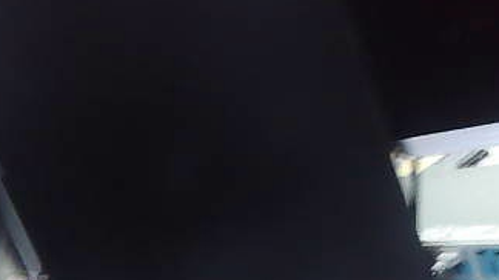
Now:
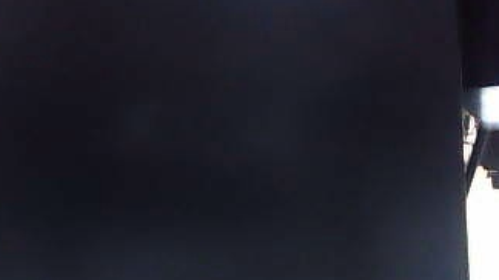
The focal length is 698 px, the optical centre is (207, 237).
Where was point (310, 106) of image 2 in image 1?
[296, 175]
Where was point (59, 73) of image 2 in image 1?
[133, 191]
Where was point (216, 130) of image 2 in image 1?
[241, 202]
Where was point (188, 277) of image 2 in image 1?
out of view
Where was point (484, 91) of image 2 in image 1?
[402, 141]
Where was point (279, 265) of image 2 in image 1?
[304, 275]
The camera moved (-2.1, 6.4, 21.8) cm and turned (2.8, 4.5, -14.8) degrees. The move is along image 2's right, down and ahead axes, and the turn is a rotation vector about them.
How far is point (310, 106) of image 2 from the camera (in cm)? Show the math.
Same point in image 1: (296, 175)
Lens distortion: small
Without the rotation = (296, 175) rotated by (-2.8, -4.5, 14.8) degrees = (250, 227)
Parallax in y = 227 - 106 = 121 px
Pixels from centre = 227 - 237 = -10 px
Depth = (focal length × move down - pixels from centre × move ahead) / parallax = (698 × 6.4 - (-10) × 21.8) / 121 = (4467.2 - (-218)) / 121 = 4685.2 / 121 = 38.7 cm
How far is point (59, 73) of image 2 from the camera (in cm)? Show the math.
Same point in image 1: (133, 191)
Lens distortion: small
Without the rotation = (133, 191) rotated by (-2.8, -4.5, 14.8) degrees = (88, 200)
Parallax in y = 200 - 73 = 127 px
Pixels from centre = 200 - 237 = -37 px
Depth = (focal length × move down - pixels from centre × move ahead) / parallax = (698 × 6.4 - (-37) × 21.8) / 127 = (4467.2 - (-806.6)) / 127 = 5273.8 / 127 = 41.5 cm
